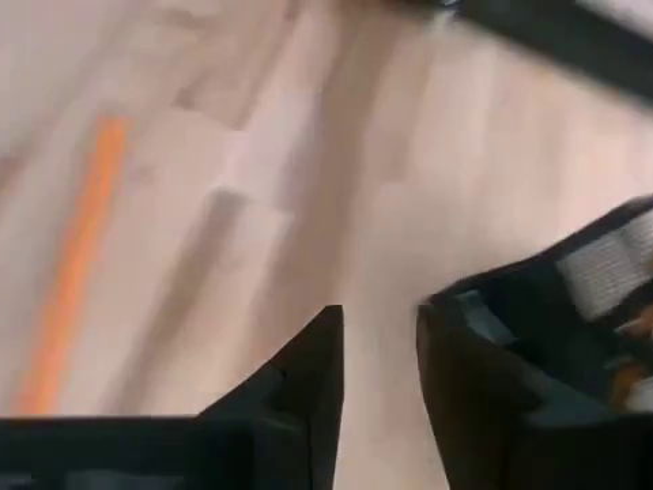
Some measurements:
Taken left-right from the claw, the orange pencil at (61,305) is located 14 centimeters to the left.
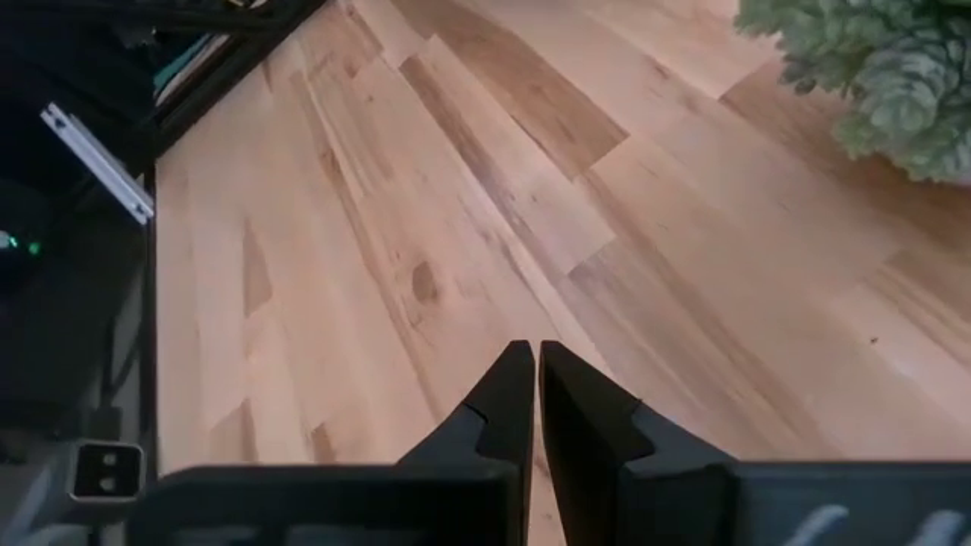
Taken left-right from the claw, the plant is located 10 centimeters to the right.
